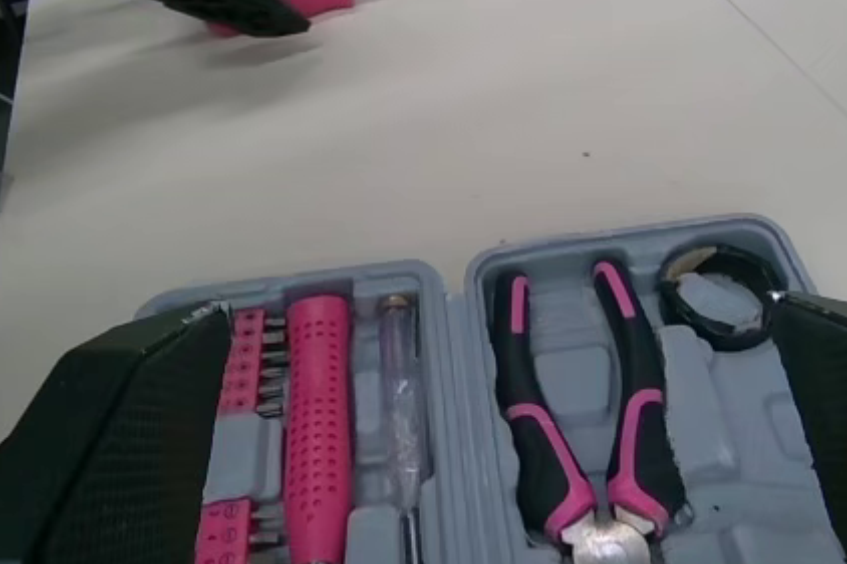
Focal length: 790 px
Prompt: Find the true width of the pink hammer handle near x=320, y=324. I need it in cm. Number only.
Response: 2.1

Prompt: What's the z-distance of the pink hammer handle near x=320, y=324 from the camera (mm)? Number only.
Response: 299

